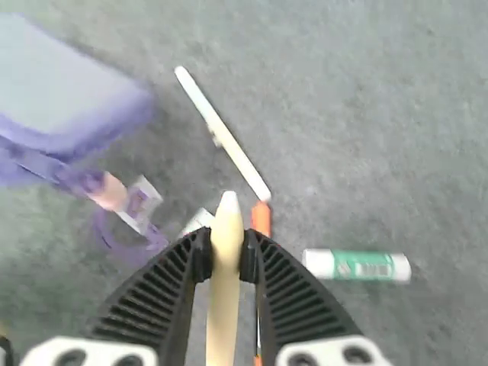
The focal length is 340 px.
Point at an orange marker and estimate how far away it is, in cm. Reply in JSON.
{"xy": [261, 216], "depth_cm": 28.5}
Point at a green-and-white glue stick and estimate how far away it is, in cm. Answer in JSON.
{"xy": [357, 265], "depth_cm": 26.8}
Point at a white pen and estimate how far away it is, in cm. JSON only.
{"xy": [222, 140], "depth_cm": 30.8}
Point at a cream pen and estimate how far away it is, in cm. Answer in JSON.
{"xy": [226, 216], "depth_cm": 12.6}
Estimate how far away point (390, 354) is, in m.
0.266
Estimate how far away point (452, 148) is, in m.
0.319
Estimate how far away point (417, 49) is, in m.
0.349
